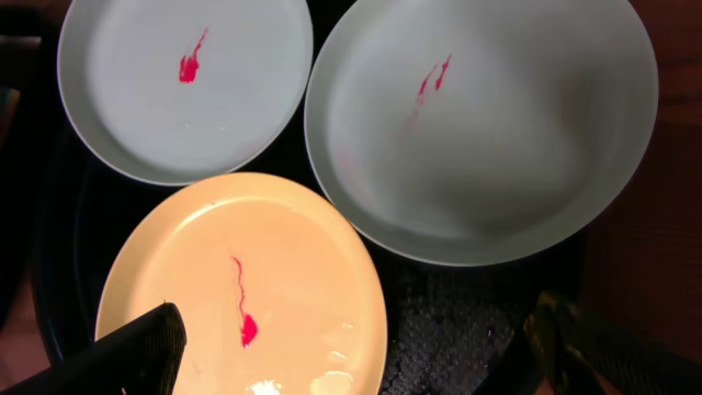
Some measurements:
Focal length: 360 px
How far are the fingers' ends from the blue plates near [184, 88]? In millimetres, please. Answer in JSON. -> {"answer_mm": 229}
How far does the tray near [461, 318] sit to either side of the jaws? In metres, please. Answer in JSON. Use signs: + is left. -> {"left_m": -0.065}
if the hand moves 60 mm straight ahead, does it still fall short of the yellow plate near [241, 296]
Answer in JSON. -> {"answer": true}
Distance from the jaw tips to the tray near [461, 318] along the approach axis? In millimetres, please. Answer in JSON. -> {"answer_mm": 85}
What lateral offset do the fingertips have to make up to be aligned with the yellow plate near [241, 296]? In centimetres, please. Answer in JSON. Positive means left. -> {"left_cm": 6.8}
